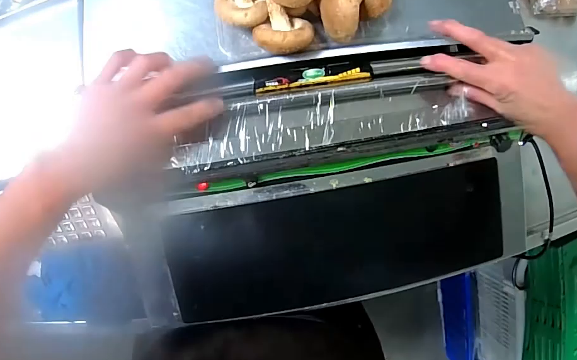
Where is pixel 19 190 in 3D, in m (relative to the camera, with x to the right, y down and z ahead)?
(-0.215, 0.013, 0.257)

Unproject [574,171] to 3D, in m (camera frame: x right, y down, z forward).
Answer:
(0.262, -0.002, 0.287)

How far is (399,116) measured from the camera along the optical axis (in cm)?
35.6

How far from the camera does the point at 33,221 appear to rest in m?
0.262

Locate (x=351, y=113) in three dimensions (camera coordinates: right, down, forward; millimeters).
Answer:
(58, -61, 355)

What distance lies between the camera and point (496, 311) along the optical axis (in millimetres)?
921

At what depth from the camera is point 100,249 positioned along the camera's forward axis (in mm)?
469

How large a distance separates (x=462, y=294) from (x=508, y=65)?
3.208ft

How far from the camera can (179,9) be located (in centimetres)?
34.6

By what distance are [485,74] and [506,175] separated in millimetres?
165

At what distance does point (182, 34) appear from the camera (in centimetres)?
34.7

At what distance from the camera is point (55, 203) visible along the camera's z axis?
268 millimetres

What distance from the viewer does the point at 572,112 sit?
281 mm

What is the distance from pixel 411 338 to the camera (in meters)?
1.292

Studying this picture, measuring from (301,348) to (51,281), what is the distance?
379 millimetres
